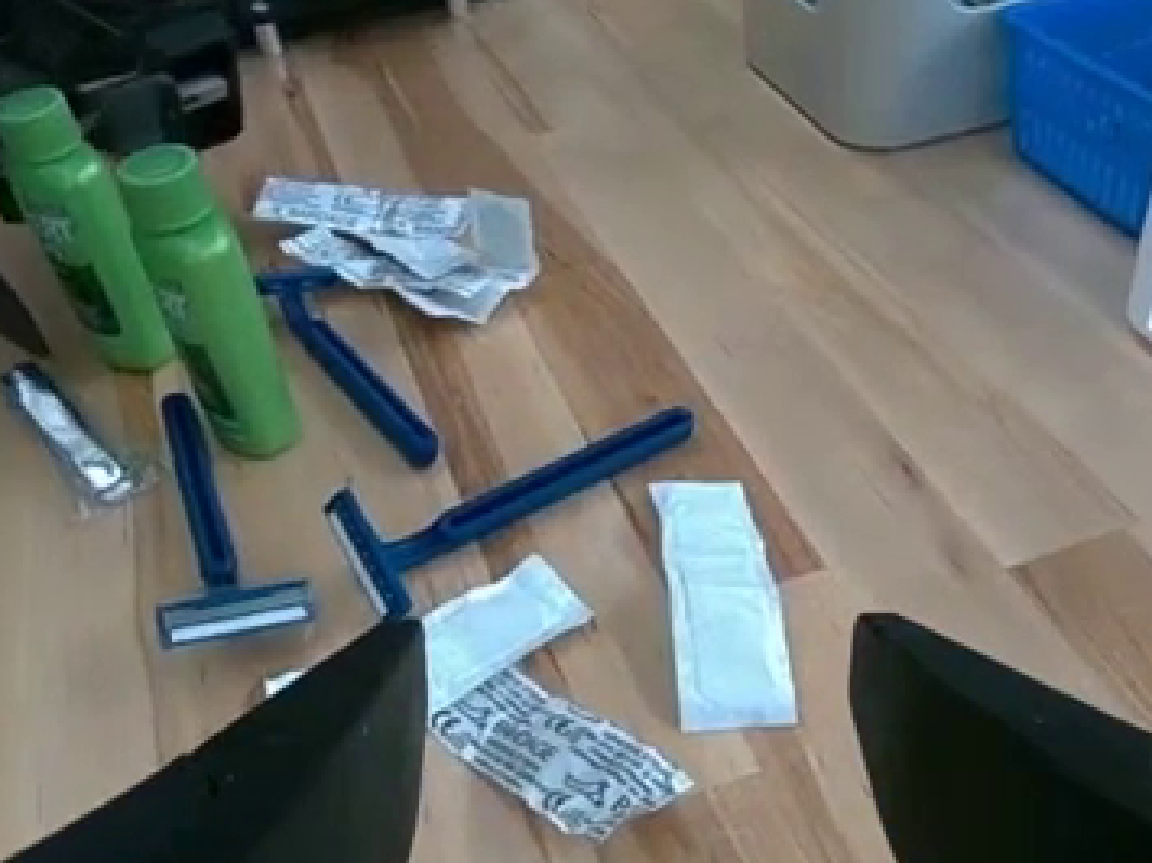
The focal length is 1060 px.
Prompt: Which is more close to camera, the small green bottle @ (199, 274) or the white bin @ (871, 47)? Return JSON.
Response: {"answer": "small green bottle"}

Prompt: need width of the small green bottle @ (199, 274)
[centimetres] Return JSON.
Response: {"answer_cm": 2.8}

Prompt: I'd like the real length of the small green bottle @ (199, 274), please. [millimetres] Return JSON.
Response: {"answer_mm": 100}

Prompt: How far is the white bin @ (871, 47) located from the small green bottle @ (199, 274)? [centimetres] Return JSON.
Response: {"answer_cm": 28.2}

